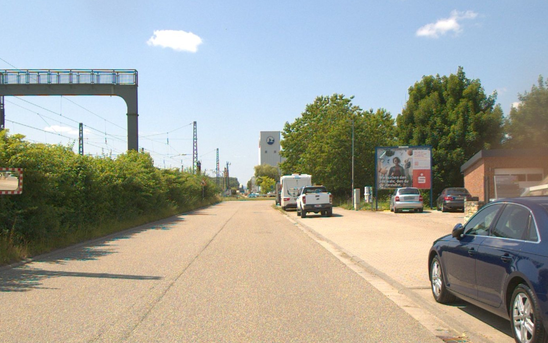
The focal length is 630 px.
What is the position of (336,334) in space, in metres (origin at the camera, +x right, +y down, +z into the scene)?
(0.68, 1.68, 6.82)

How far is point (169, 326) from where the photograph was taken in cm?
705

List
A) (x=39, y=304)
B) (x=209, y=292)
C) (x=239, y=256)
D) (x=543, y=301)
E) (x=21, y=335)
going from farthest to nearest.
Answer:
(x=239, y=256)
(x=209, y=292)
(x=39, y=304)
(x=21, y=335)
(x=543, y=301)

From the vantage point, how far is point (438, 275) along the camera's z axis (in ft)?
29.7

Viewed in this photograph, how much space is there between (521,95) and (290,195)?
18406 mm

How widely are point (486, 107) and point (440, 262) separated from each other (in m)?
39.1

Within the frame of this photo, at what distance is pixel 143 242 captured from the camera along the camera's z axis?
18.5 m

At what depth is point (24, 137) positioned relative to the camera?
1469 centimetres

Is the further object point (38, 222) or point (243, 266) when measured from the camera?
point (38, 222)

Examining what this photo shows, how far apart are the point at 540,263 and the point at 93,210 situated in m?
18.1

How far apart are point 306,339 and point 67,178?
14.1 meters

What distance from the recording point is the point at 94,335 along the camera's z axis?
6.53 m

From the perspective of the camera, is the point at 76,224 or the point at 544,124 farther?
the point at 544,124

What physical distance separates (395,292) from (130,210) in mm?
18078

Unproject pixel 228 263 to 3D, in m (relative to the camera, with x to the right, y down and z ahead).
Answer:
(-0.96, 1.86, 13.37)

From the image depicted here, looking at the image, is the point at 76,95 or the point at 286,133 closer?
the point at 76,95

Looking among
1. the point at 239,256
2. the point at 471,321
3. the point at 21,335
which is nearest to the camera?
the point at 21,335

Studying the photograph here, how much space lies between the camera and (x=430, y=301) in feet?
28.6

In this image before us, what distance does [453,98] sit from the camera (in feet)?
153

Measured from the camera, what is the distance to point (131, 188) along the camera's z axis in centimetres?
2889

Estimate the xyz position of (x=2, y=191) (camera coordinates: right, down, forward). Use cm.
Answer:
(-606, 42, 1407)

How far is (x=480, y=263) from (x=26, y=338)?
16.4ft

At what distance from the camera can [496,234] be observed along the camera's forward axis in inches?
275
